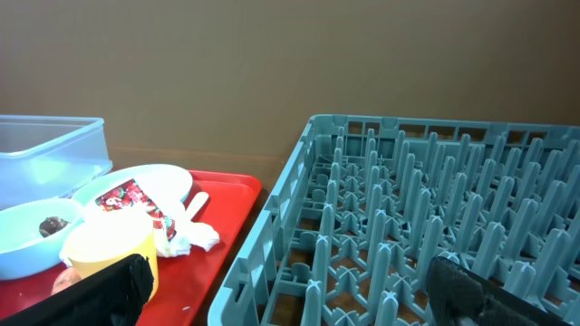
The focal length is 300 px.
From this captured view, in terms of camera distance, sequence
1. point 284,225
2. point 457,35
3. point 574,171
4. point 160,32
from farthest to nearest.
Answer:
point 160,32 > point 457,35 > point 574,171 > point 284,225

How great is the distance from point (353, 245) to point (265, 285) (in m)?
0.12

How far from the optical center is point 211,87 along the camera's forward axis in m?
0.61

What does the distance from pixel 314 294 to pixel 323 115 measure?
0.40m

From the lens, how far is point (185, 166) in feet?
2.01

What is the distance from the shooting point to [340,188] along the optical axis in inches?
19.54

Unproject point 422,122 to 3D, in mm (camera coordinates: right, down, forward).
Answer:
(255, -74, 550)

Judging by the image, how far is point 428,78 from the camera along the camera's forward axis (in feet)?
1.73

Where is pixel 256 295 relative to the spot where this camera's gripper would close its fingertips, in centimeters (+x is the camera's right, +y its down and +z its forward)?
(-2.7, 8.1, 16.0)

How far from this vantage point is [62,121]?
578 mm

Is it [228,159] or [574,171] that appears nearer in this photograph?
[574,171]

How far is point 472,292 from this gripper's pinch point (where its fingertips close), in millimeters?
52

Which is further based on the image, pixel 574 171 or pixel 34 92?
pixel 34 92

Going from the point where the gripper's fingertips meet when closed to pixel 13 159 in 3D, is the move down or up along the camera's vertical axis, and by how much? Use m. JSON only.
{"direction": "up", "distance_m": 0.038}

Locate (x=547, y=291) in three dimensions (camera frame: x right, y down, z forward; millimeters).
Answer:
(272, 134, 304)

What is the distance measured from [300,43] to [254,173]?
0.26 m

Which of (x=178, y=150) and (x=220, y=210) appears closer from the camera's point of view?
(x=220, y=210)

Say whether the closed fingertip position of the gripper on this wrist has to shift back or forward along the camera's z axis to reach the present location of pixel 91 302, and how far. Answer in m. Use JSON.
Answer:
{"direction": "back", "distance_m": 0.027}

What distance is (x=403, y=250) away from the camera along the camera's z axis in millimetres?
355

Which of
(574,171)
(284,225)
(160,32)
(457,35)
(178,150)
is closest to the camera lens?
(284,225)

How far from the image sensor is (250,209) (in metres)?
0.44

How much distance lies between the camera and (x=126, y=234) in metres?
0.28

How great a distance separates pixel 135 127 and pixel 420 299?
66.7cm

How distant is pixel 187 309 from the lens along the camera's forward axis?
29.8 centimetres

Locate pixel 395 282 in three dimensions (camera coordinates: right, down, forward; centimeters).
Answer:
(10.9, 12.1, 29.3)

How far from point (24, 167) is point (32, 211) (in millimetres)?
78

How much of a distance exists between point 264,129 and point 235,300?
456 mm
